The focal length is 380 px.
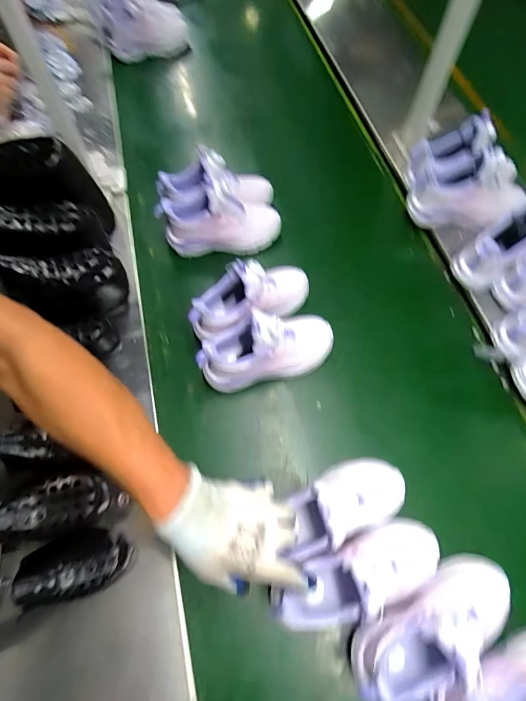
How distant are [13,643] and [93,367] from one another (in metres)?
0.397

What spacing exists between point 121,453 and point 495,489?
1.843ft

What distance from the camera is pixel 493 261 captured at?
0.614 metres

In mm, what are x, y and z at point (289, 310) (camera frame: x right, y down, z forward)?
(46, -70, 660)

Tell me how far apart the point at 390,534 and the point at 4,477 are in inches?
21.93

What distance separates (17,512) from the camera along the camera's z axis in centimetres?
42.3

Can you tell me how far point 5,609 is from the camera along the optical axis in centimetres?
47.4

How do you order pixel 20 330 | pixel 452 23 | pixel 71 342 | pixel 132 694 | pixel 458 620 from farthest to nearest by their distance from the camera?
1. pixel 452 23
2. pixel 132 694
3. pixel 458 620
4. pixel 71 342
5. pixel 20 330

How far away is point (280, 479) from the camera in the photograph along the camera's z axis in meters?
0.566

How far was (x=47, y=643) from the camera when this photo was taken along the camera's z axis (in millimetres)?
470

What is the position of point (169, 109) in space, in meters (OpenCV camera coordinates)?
(-0.261, -0.676, 1.052)

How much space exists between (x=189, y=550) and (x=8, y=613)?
0.310 m

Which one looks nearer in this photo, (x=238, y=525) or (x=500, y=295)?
(x=238, y=525)

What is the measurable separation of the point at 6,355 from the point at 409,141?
90.5 centimetres

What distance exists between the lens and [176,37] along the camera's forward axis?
112.0 centimetres

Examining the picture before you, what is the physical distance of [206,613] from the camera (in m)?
0.485

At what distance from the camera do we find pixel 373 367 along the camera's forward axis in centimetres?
70.1

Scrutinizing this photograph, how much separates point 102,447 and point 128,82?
116.8 cm

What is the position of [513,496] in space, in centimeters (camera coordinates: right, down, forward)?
(38.2, 22.3, 57.2)

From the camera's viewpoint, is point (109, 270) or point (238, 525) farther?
point (109, 270)

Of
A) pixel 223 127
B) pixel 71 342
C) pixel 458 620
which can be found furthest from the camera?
pixel 223 127

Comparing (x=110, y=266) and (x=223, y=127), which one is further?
(x=223, y=127)

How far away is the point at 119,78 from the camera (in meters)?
1.104
